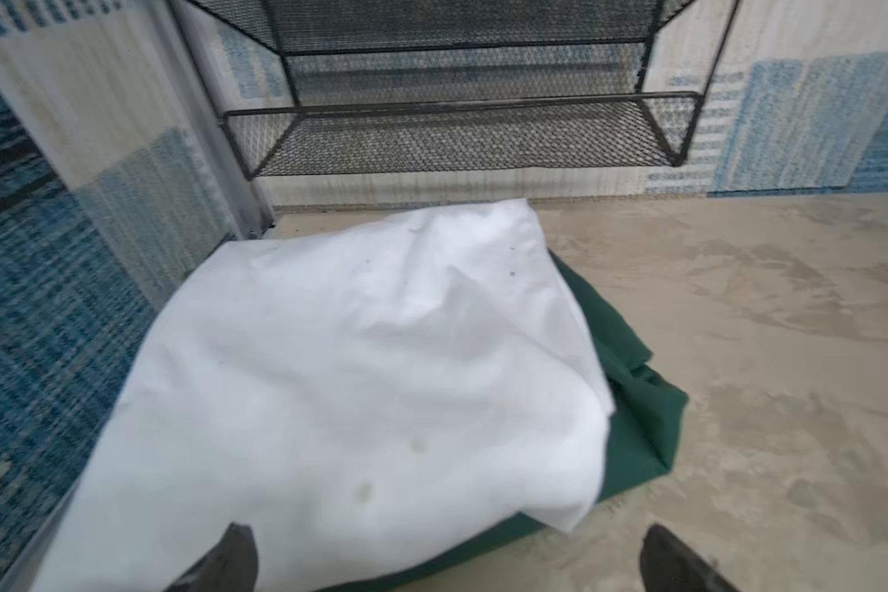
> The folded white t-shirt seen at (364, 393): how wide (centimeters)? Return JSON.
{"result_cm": 22.0}
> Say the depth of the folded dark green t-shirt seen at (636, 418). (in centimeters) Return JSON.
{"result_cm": 19.9}
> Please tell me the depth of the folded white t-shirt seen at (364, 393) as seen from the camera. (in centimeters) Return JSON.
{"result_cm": 17.7}
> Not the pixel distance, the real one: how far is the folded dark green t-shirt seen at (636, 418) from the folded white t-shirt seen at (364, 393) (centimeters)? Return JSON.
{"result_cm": 13.7}
